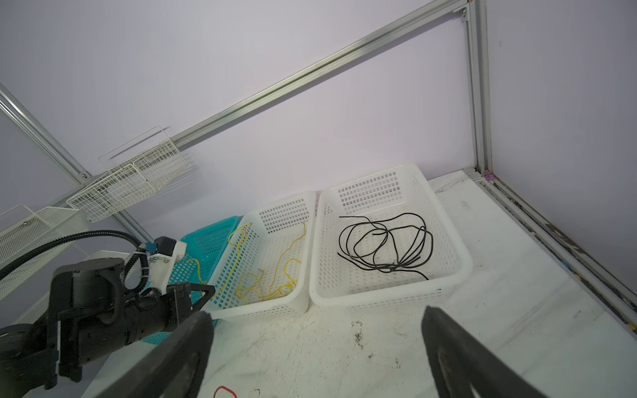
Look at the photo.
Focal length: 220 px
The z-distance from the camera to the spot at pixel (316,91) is 57.6 centimeters.
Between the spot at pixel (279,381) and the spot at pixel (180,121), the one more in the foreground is the spot at pixel (279,381).
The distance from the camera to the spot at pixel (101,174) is 75.5 centimeters.
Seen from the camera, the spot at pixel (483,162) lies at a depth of 62.8 centimeters.
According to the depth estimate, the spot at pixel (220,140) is 66.3 centimeters from the camera.
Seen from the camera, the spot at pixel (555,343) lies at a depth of 30.2 centimeters.
